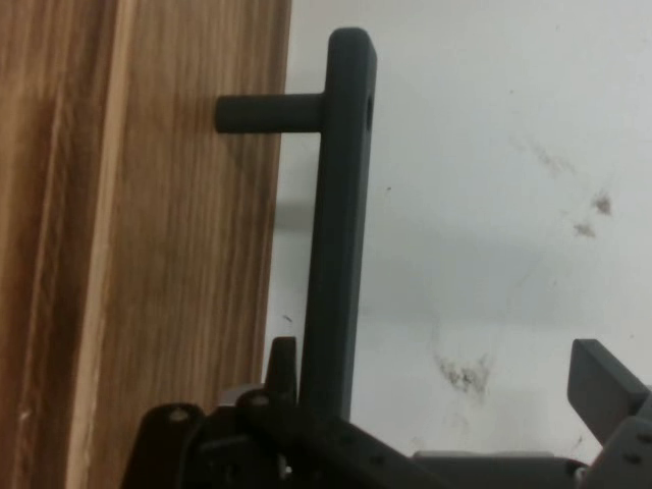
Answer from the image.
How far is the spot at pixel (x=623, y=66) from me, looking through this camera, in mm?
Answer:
250 mm
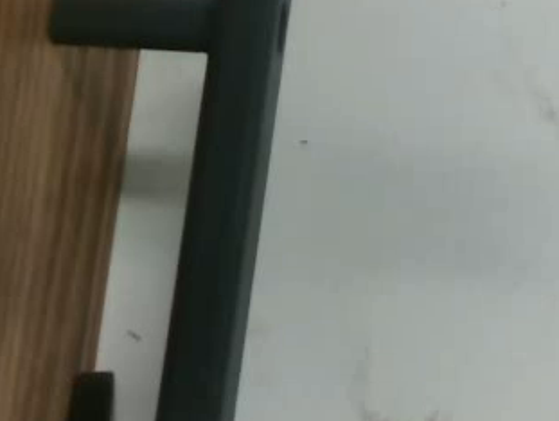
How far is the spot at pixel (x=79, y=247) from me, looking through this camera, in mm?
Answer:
292 mm
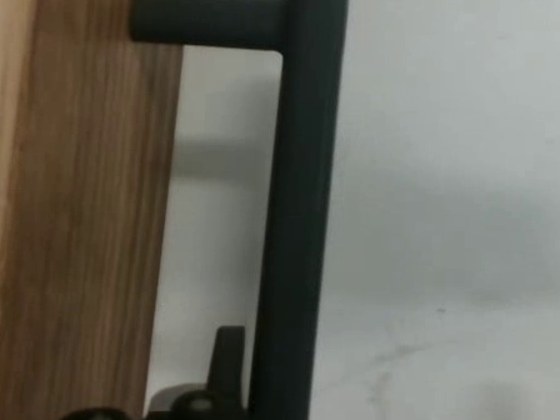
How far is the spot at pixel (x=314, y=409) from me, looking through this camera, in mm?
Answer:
255 mm
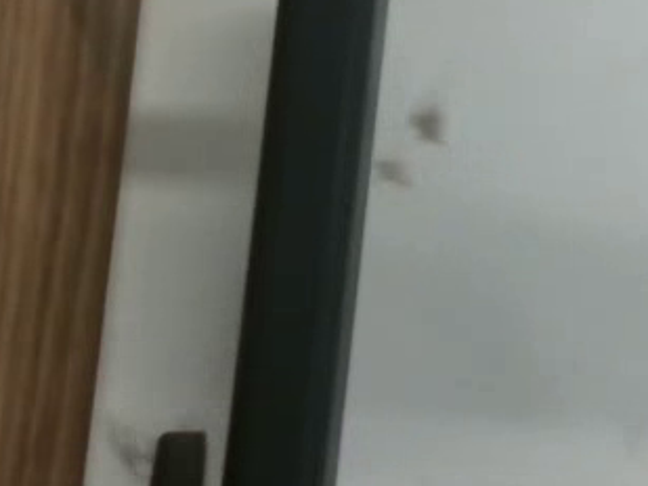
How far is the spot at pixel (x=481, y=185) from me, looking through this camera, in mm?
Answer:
255 mm
